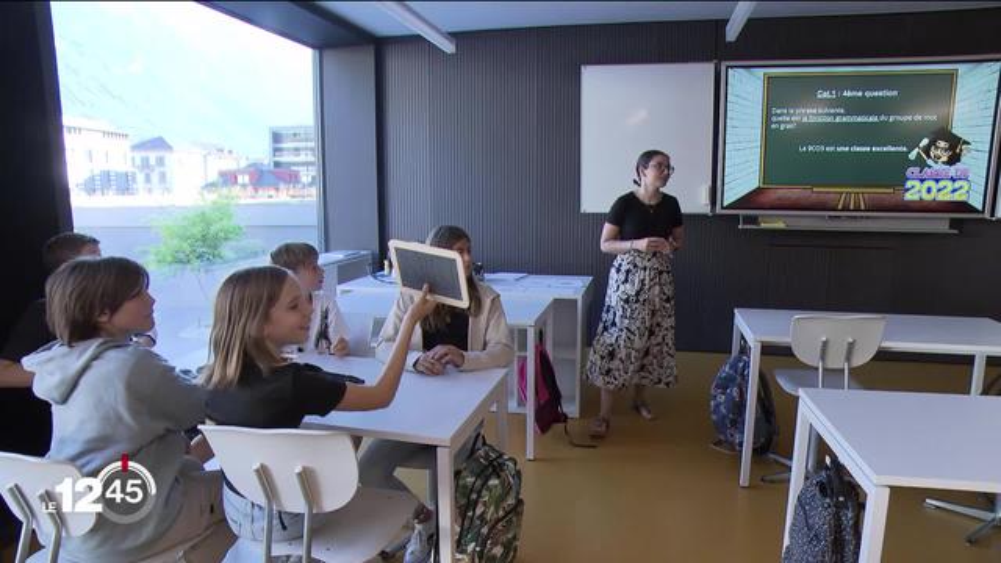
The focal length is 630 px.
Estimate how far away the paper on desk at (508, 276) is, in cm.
375.8
